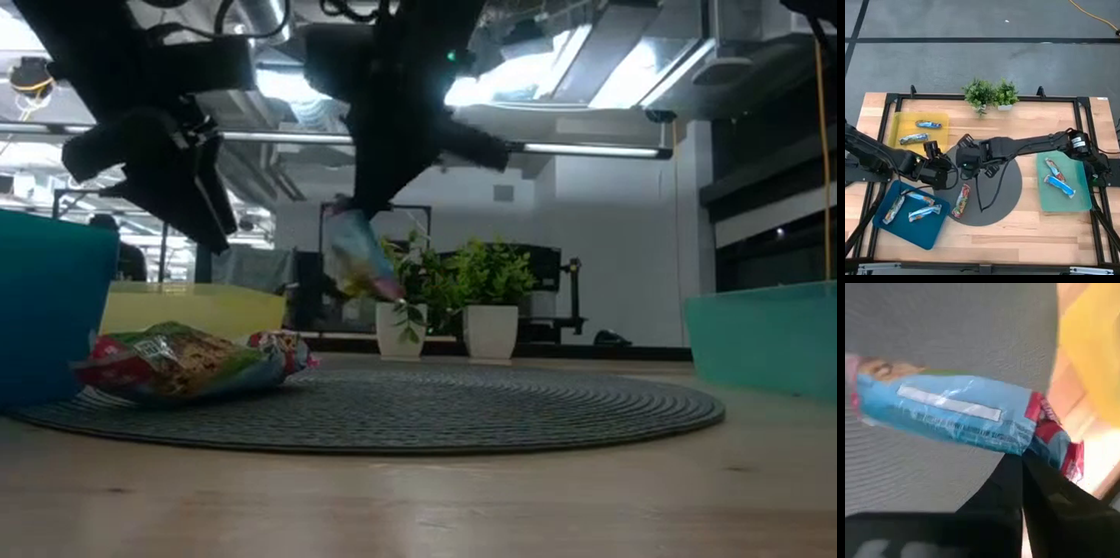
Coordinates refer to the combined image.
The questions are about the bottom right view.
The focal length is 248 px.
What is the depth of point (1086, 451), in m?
0.350
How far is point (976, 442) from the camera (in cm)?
9.9
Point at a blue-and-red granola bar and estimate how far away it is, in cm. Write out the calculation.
Position in the image: (938, 413)
Edge pixels: (953, 441), (971, 375)
Apparent size = sqrt((971 - 953)^2 + (441 - 375)^2) = 68 px
True size ≈ 2.8 cm
Depth = focal length * true size / apparent size = 248 * 2.8 / 68 = 10.2 cm
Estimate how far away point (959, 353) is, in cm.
20.2
